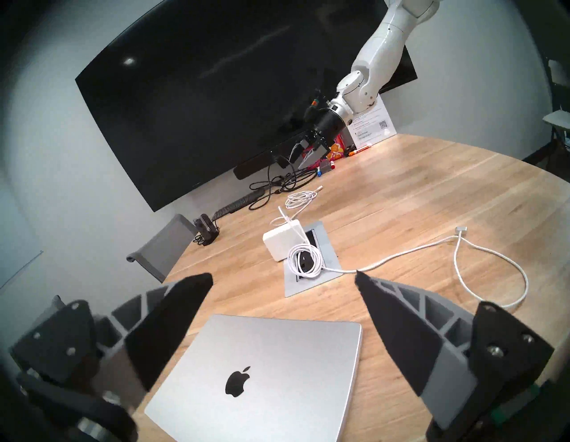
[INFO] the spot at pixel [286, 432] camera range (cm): 19
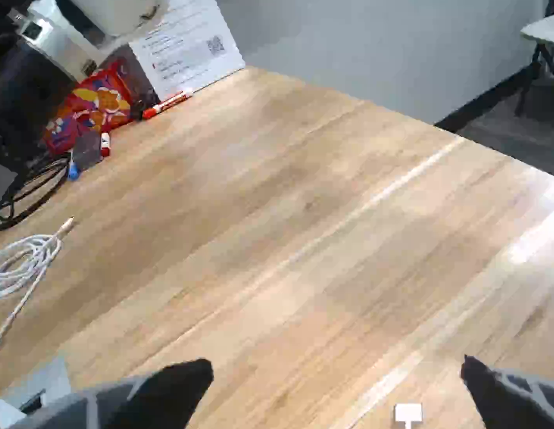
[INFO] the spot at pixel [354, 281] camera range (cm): 33
